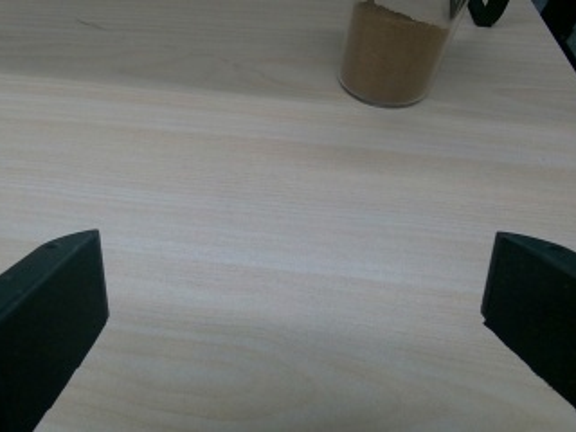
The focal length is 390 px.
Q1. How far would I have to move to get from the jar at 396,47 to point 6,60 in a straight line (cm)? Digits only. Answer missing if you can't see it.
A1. 25.7

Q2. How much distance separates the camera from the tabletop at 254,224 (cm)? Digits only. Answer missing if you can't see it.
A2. 18.8

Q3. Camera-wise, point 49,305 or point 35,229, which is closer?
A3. point 49,305

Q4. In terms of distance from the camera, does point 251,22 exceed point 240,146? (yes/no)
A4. Yes.

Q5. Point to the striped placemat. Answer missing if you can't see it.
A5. missing

